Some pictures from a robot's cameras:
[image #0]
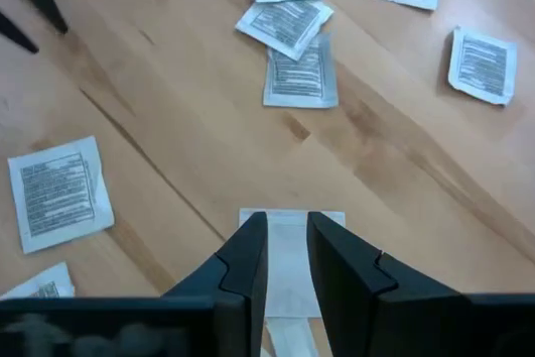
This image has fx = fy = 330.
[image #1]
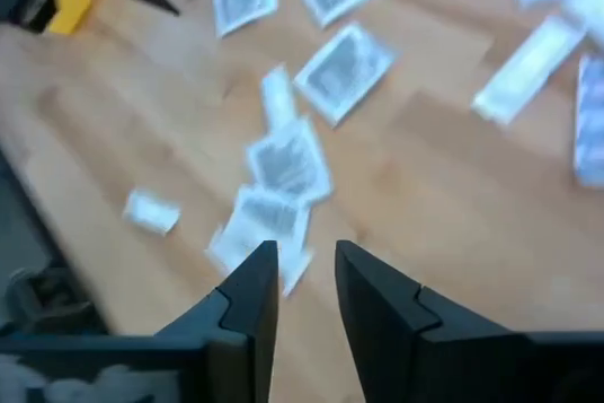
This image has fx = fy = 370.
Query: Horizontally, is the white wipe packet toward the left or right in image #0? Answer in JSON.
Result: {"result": "right"}
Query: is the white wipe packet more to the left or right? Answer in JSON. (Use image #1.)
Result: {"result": "right"}
